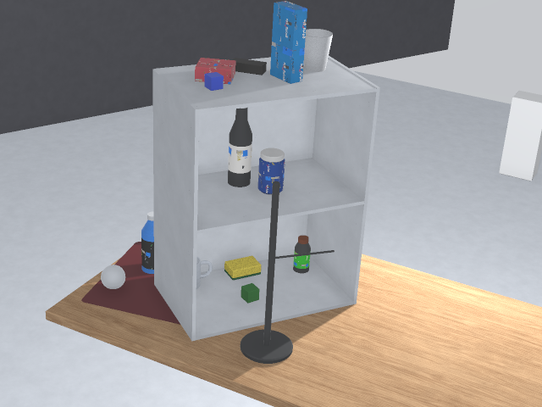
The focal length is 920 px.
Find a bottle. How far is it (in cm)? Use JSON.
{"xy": [301, 261], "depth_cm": 261.7}
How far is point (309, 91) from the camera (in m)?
2.196
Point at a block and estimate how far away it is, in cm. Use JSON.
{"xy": [213, 81], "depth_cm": 215.6}
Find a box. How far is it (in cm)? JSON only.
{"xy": [215, 66], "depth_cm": 221.0}
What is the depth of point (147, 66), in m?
6.160
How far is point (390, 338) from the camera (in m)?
2.384
